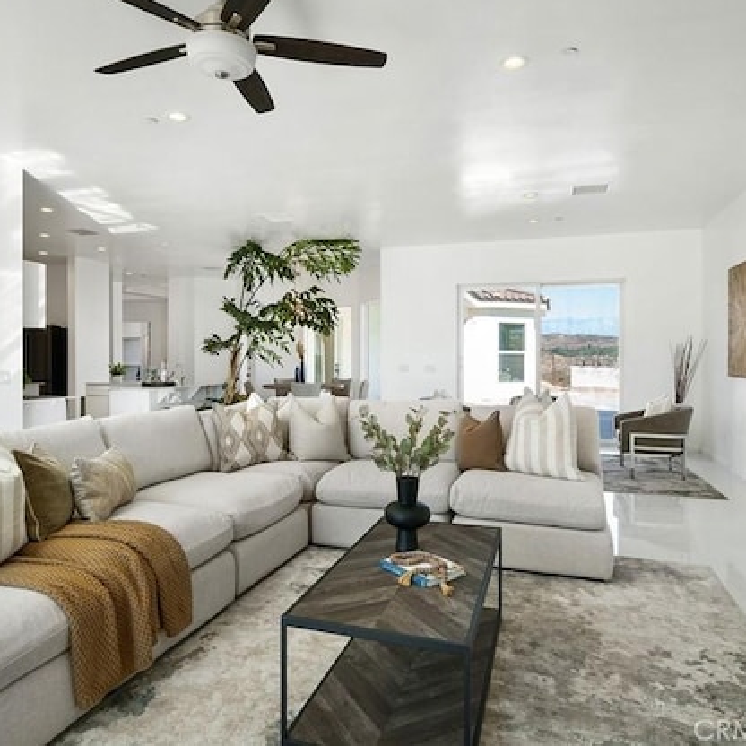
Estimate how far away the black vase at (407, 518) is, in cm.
248.0
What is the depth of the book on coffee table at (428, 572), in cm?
215.4
